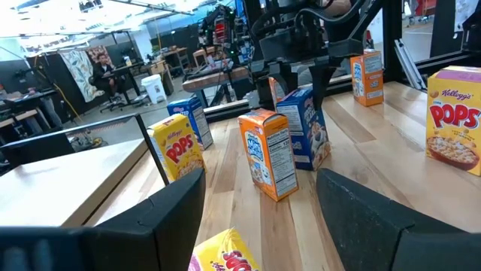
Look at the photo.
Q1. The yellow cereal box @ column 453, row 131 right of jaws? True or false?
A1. true

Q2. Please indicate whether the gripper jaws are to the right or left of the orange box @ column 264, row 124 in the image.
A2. left

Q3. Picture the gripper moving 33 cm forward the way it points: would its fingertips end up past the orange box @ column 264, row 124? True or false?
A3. true

